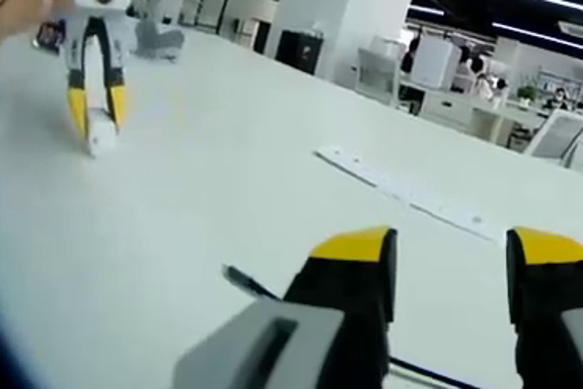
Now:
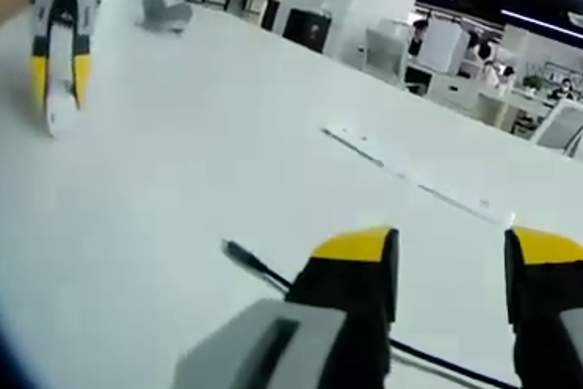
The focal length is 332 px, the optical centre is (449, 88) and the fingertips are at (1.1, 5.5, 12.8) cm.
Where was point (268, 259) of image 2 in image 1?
[266, 283]
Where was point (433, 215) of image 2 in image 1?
[427, 233]
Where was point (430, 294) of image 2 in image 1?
[427, 310]
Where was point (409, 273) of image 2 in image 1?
[407, 284]
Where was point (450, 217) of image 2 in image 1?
[444, 235]
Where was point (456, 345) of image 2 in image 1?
[453, 360]
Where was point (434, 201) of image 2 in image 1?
[428, 220]
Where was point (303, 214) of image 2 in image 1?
[298, 236]
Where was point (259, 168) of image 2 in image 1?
[254, 193]
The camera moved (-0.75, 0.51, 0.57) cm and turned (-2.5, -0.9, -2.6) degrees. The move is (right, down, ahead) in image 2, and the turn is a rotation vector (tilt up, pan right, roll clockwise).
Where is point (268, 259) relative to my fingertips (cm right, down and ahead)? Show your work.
Same point in image 1: (266, 283)
Lens distortion: too large to triangulate
Depth ≈ 17.7 cm
Right of the camera ≈ -12.2 cm
Down from the camera ≈ 11.5 cm
From the fingertips = (right, down, depth) - fingertips = (-12.2, 11.5, 17.7) - (1.1, 5.5, 12.8) = (-13.3, 6.0, 4.9) cm
Between the fingers? no
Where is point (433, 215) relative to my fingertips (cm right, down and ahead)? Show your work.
Same point in image 1: (427, 233)
Lens distortion: small
With the camera's turn undone = (427, 233) rotated by (2.5, 0.9, 2.6) degrees = (426, 215)
Parallax in x = 426 - 433 = -7 px, too small to triangulate
Depth ≈ 33.8 cm
Right of the camera ≈ -1.7 cm
Down from the camera ≈ 13.7 cm
From the fingertips = (right, down, depth) - fingertips = (-1.7, 13.7, 33.8) - (1.1, 5.5, 12.8) = (-2.8, 8.2, 21.0) cm
Between the fingers? no
